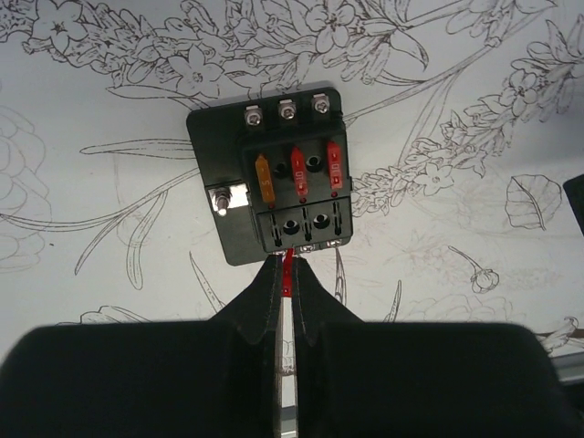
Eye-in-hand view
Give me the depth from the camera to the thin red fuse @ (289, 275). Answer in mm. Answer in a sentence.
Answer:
From the viewpoint of this photo, the thin red fuse @ (289, 275) is 120 mm away.
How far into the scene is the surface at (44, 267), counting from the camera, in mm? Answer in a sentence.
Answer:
The range from the camera to the surface at (44, 267) is 191 mm.
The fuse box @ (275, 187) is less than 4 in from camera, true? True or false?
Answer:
false
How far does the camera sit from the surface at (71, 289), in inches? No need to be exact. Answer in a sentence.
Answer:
From where the picture was taken, the surface at (71, 289) is about 8 in away.
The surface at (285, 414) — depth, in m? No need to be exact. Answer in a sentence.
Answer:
The camera is separated from the surface at (285, 414) by 0.09 m.
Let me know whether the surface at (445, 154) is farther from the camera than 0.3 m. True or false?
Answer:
false
